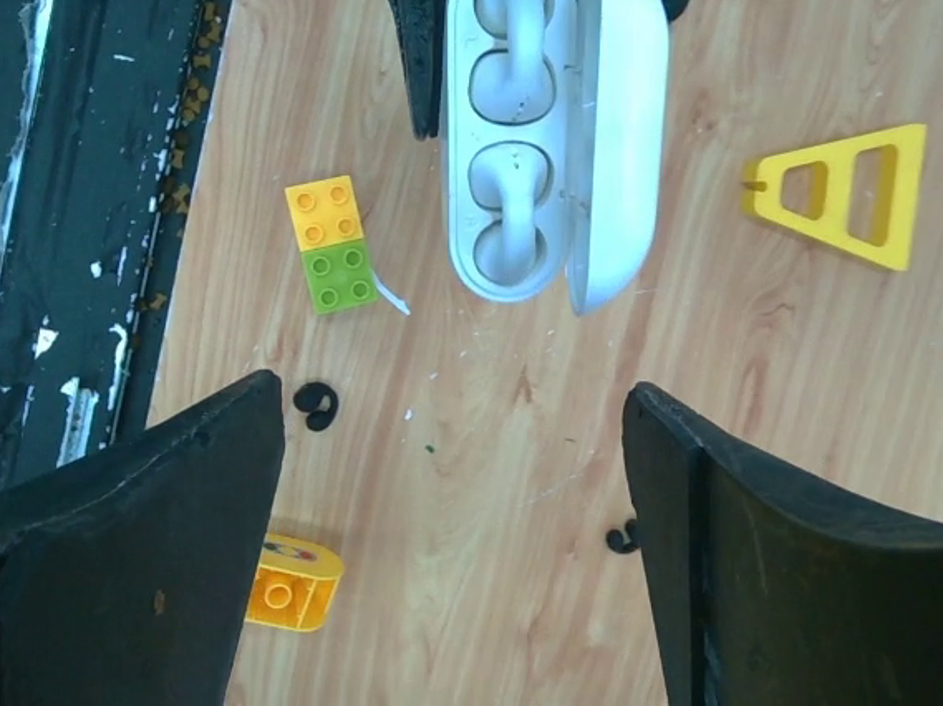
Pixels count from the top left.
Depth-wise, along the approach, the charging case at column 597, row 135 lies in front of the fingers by 0.015m.
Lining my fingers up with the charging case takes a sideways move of 0.025m right.
